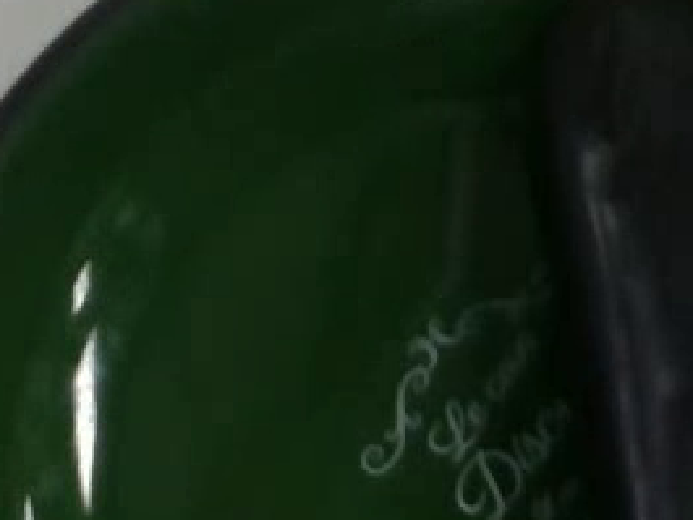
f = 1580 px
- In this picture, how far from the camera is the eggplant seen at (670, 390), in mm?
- about 266 mm
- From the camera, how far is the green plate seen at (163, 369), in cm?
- about 30.7 cm
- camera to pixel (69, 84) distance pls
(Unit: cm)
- about 30.5 cm
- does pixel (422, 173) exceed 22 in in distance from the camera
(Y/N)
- N
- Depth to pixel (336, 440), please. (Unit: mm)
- about 300 mm
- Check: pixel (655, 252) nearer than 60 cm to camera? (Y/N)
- Y
